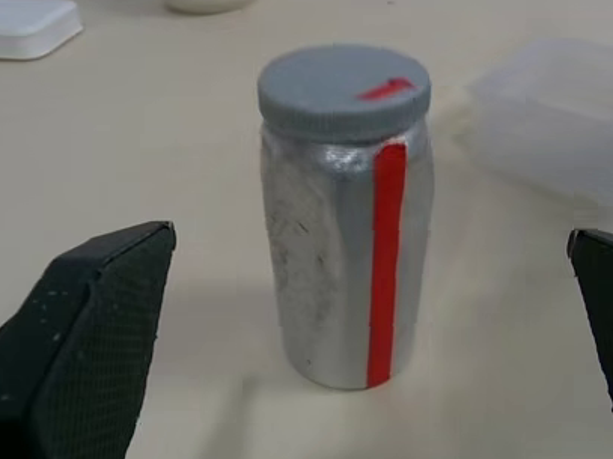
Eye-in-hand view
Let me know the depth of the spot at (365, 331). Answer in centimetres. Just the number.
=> 19.2
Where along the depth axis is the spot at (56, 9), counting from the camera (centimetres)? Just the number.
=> 53.2
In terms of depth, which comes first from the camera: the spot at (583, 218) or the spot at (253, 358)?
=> spot at (253, 358)
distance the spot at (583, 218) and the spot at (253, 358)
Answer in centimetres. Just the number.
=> 16.6
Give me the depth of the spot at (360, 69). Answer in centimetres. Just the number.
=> 16.3
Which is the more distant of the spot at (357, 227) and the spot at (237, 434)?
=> spot at (237, 434)
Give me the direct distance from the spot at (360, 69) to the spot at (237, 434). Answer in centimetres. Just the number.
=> 12.2
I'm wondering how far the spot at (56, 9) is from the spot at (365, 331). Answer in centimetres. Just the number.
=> 47.7
